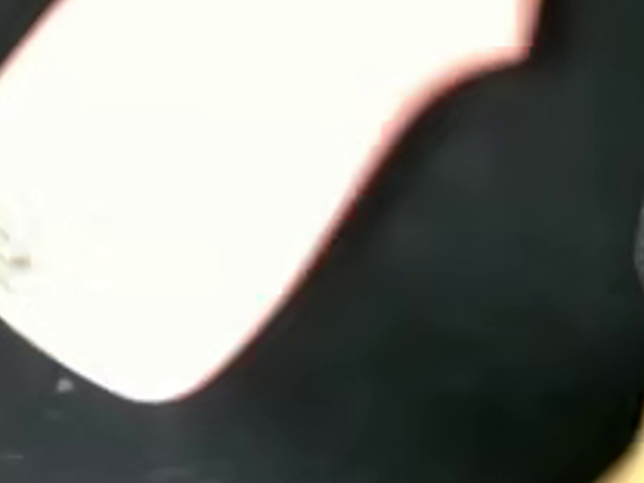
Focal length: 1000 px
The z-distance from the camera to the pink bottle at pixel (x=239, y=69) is 5.3 inches.
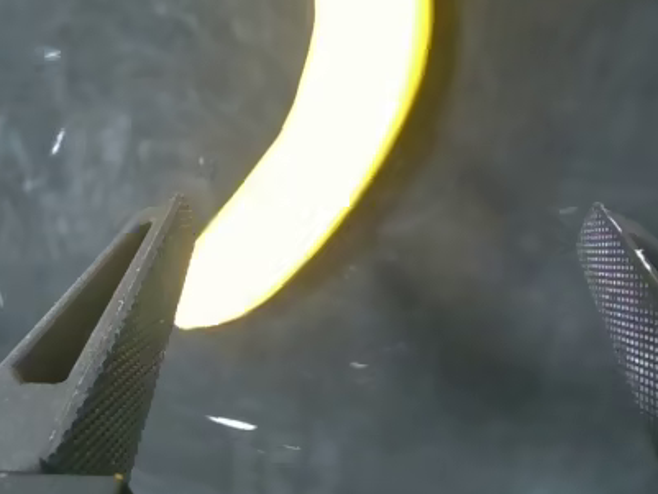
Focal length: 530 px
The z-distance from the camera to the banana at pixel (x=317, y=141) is 7.0 inches.
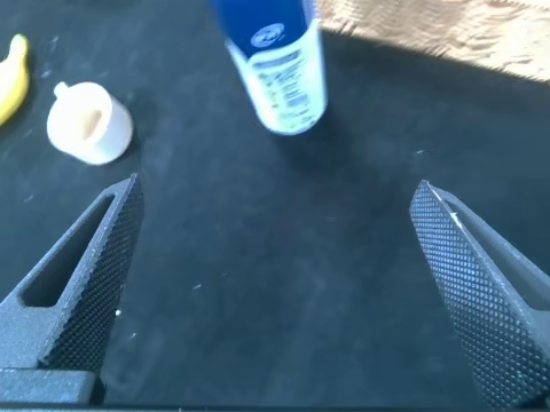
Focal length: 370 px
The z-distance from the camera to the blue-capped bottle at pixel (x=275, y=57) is 7.4 inches.
